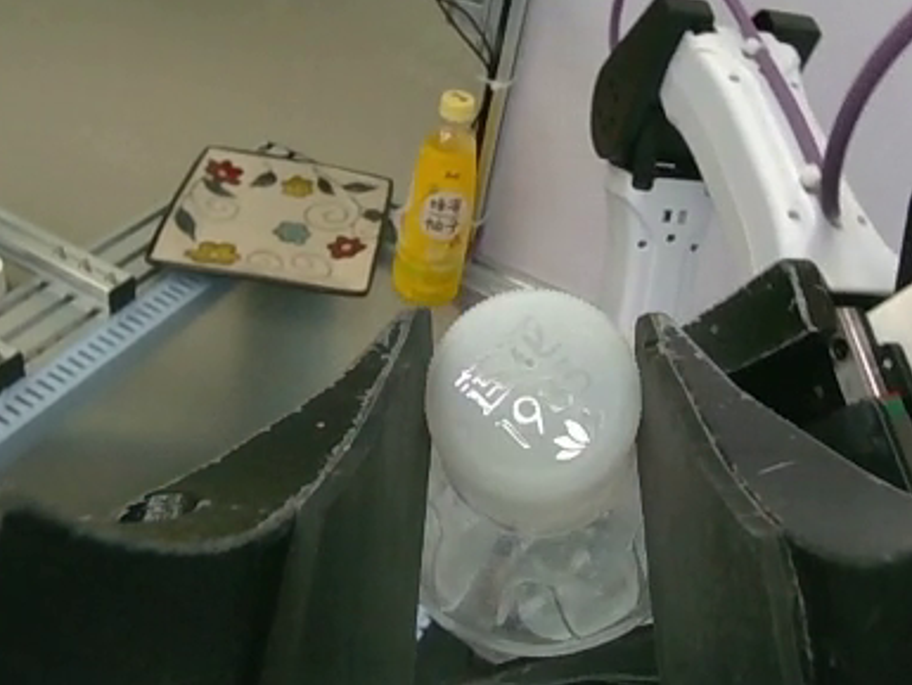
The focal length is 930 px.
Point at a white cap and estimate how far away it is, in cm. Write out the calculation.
Pixel: (536, 370)
Edges: (534, 292), (534, 532)
Size in the image = 532 - 292 = 240 px
Physical size ~ 3.5 cm
Depth = focal length * physical size / size in the image = 930 * 3.5 / 240 = 13.6 cm
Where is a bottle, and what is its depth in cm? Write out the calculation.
Pixel: (441, 205)
Edges: (410, 192), (473, 204)
Size in the image = sqrt((473 - 410)**2 + (204 - 192)**2) = 64 px
Physical size ~ 5.8 cm
Depth = focal length * physical size / size in the image = 930 * 5.8 / 64 = 84.3 cm
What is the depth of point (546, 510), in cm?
12.7
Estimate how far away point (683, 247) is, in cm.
56.9
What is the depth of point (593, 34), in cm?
82.6
